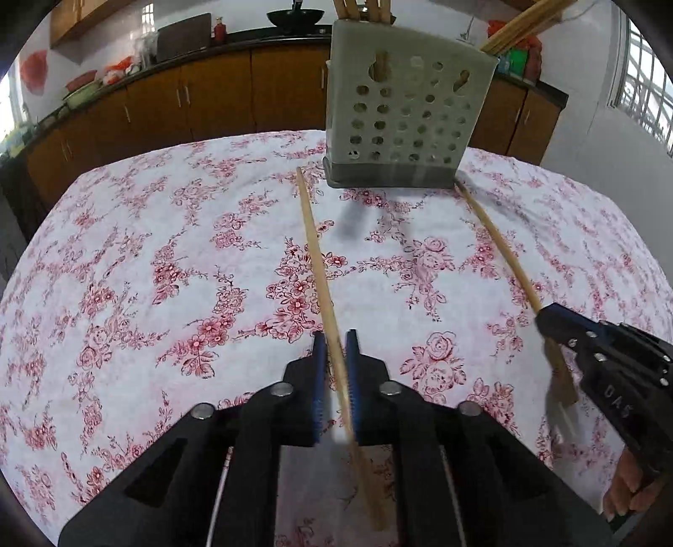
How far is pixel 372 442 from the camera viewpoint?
0.067m

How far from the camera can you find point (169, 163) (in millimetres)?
247

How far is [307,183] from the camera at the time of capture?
216 mm

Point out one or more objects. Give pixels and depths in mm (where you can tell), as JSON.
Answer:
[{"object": "pale perforated utensil holder", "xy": [403, 118], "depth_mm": 169}, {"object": "floral tablecloth", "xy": [168, 261], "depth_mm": 156}, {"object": "wok", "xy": [294, 18]}]

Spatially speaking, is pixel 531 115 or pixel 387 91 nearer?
pixel 387 91

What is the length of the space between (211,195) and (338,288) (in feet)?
0.479

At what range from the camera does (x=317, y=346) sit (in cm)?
10.7

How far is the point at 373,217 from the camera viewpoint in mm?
193

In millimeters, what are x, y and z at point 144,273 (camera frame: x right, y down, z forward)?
(-136, 0, 148)

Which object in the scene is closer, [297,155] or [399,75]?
[399,75]

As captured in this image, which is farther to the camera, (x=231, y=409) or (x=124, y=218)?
(x=124, y=218)

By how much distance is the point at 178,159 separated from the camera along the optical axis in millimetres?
251

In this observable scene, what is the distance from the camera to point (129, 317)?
126 millimetres

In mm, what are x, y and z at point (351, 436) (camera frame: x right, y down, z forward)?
(7, 73, 100)

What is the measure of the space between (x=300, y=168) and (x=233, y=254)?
0.370 ft

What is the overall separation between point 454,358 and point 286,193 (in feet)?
0.573

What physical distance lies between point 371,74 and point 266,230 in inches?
5.34

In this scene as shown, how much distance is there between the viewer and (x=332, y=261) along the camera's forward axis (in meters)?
0.163
